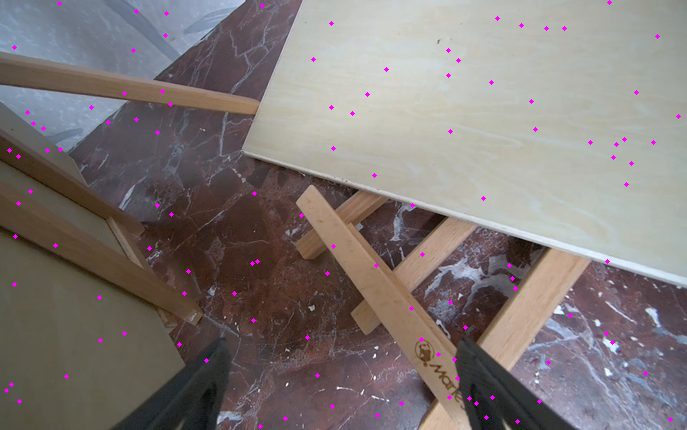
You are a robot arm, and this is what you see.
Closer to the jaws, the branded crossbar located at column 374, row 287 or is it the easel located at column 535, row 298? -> branded crossbar
